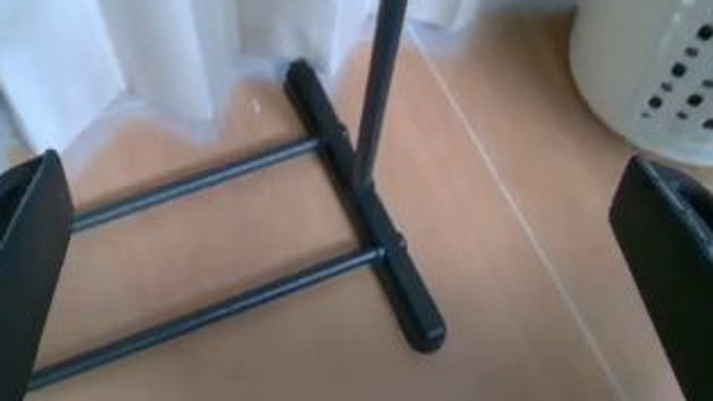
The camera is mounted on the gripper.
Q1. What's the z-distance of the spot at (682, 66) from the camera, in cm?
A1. 82.4 cm

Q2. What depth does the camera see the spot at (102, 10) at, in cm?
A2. 78.7 cm

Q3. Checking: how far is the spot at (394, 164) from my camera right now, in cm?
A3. 94.9 cm

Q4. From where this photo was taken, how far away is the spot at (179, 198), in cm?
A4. 89.8 cm

